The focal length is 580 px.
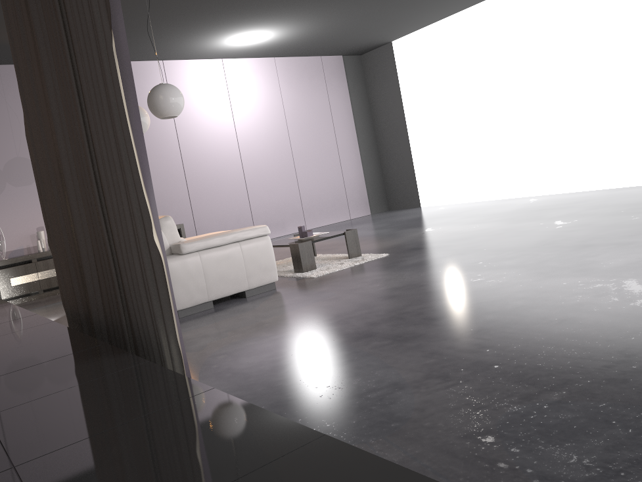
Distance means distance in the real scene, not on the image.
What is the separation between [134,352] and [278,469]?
187cm

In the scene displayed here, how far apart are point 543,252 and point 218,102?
20.6 ft

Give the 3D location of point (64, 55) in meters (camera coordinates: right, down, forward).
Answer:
(-1.20, -0.87, 2.68)

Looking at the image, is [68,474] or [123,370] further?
[123,370]

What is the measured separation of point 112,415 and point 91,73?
4.82 feet

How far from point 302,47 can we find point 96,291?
7270mm

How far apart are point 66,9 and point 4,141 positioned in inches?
222

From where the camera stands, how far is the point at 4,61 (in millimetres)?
7228

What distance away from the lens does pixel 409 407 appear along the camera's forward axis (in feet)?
6.54

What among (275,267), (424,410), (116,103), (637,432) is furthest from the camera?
(275,267)

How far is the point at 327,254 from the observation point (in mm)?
6377

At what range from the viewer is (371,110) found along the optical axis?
36.0 feet

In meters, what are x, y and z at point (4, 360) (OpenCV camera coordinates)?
(-1.33, 0.50, 2.48)

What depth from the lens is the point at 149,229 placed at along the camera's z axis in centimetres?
220

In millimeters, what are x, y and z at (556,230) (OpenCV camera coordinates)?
(2062, -93, 5089)

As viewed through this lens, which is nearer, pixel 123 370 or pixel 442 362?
pixel 123 370

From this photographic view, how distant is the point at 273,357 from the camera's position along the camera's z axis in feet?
9.42

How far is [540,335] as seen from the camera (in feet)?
8.09

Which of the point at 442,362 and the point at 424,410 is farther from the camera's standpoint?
the point at 442,362

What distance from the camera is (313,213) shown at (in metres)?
10.1

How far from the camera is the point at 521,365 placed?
2171 millimetres

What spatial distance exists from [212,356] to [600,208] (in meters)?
4.55

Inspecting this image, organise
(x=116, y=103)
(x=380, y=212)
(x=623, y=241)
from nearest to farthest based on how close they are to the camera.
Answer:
(x=116, y=103) < (x=623, y=241) < (x=380, y=212)
